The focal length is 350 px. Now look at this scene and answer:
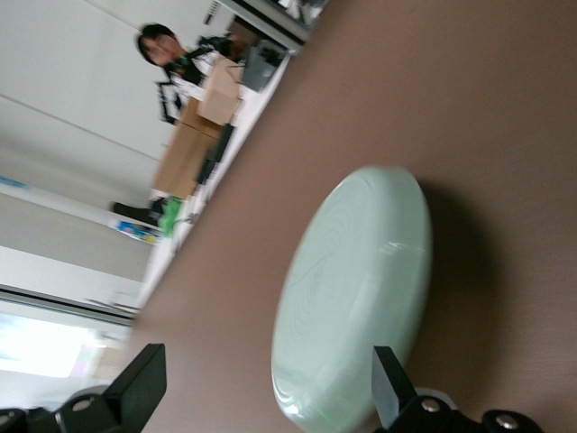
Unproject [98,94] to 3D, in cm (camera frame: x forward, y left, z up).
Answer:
(237.8, 132.2, 86.5)

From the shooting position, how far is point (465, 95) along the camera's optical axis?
0.233 m

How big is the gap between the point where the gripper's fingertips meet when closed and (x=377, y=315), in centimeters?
5.6

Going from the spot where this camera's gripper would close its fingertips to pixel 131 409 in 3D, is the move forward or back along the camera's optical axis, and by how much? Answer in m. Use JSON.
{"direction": "back", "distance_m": 0.046}

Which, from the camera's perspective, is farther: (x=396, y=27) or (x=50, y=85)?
(x=50, y=85)

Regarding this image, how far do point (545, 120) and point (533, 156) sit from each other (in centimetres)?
2.0

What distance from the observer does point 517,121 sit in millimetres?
191

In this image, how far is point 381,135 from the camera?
0.994 feet

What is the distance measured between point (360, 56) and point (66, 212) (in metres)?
2.972

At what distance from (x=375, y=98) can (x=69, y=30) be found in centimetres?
253.0

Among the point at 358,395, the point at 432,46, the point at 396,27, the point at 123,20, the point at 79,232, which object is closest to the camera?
the point at 358,395

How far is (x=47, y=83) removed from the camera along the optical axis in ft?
7.567

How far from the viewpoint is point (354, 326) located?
185 mm

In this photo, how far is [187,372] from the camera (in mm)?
536

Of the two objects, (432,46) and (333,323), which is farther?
(432,46)

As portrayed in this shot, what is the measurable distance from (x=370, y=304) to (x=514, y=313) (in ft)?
0.211

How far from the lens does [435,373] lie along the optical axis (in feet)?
0.591

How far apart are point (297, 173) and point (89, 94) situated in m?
2.513

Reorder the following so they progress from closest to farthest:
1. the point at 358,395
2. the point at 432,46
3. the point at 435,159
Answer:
the point at 358,395 < the point at 435,159 < the point at 432,46

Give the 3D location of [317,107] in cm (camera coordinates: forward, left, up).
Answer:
(45.5, -3.4, 14.7)

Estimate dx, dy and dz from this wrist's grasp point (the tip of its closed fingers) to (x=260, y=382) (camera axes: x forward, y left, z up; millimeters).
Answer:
(170, 20, -94)

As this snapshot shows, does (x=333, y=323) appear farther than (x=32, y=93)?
No

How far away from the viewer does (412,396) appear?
0.370 ft

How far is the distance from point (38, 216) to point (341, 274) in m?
3.114

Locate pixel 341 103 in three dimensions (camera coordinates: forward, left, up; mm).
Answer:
(399, -57, 134)

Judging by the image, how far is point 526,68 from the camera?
0.199m

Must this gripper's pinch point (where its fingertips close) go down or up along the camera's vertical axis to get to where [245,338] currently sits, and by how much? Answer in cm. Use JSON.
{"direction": "down", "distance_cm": 7.2}
